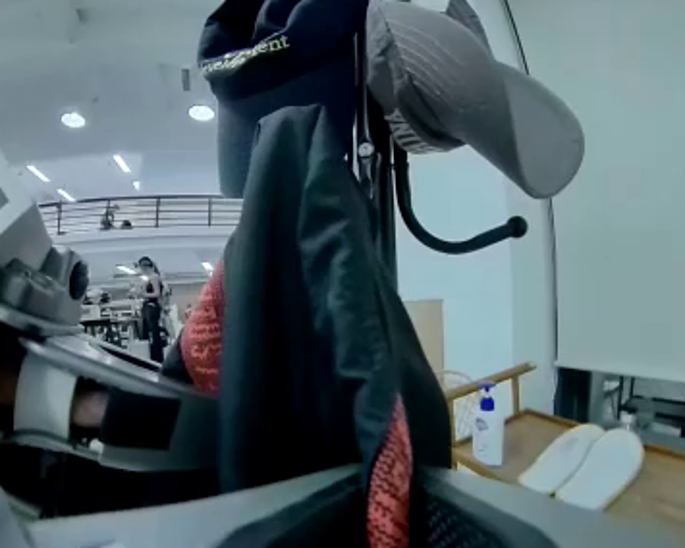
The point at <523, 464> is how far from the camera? Approximately 41.8 cm.
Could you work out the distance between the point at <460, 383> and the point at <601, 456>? It's about 61.1 cm.
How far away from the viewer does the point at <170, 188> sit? Approximately 653.0 cm.
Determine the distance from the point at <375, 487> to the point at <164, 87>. Around 656.6 cm, point to point.
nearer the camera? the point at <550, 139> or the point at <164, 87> The closer one is the point at <550, 139>.
